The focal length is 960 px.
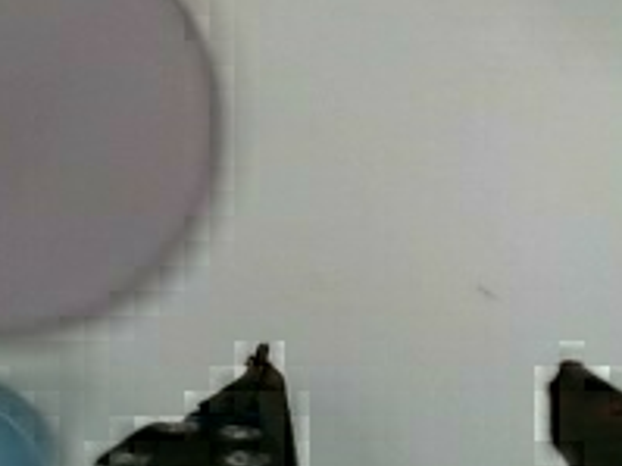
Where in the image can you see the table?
[529, 148]

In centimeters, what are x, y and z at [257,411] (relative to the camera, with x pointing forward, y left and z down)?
(14.0, 0.8, 2.6)

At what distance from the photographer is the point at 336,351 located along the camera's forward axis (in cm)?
48.7

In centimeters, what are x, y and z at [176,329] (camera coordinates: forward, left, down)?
(48.0, 6.7, 4.9)

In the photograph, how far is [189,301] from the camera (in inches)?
18.94

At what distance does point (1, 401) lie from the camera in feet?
1.53

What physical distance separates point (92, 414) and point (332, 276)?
13.9 centimetres

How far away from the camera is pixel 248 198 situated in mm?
486

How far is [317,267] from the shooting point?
488mm

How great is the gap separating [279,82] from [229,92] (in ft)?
0.09

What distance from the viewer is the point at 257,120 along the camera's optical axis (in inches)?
19.20

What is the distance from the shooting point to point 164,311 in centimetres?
48.0

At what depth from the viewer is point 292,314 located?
0.49 m
